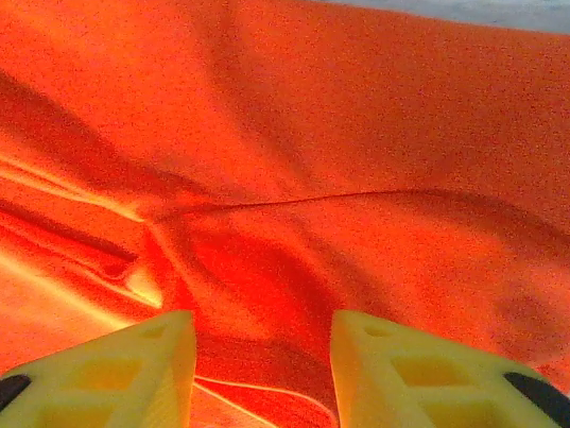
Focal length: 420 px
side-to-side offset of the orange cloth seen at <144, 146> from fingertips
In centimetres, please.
Left 5.2 centimetres
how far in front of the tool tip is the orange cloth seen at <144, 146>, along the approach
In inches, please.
4.2 inches
